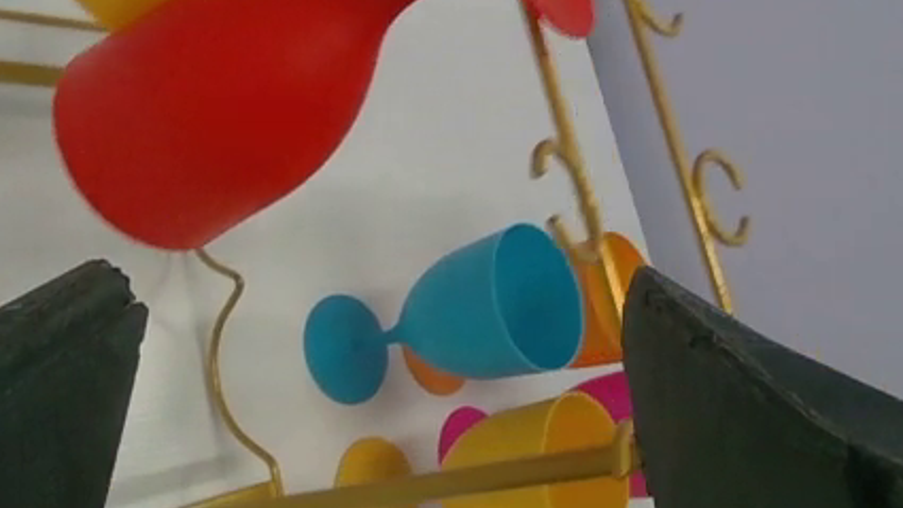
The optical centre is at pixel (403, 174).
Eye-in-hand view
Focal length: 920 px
From the gripper's fingertips, what is the position of the blue cup, in m? Axes: x forward, y left, z up. -> (0.342, -0.053, -0.057)
